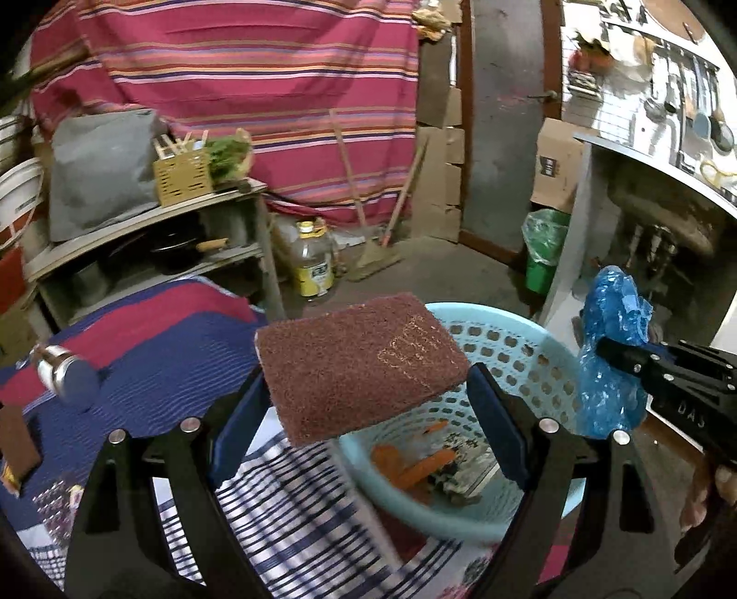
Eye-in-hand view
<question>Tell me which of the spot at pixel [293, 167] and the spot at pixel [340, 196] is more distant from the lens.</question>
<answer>The spot at pixel [340, 196].</answer>
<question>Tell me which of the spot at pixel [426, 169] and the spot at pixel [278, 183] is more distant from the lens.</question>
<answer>The spot at pixel [426, 169].</answer>
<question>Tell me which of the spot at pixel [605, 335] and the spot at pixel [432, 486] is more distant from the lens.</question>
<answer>The spot at pixel [432, 486].</answer>
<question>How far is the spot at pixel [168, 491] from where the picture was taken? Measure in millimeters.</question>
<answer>Around 134 millimeters.</answer>
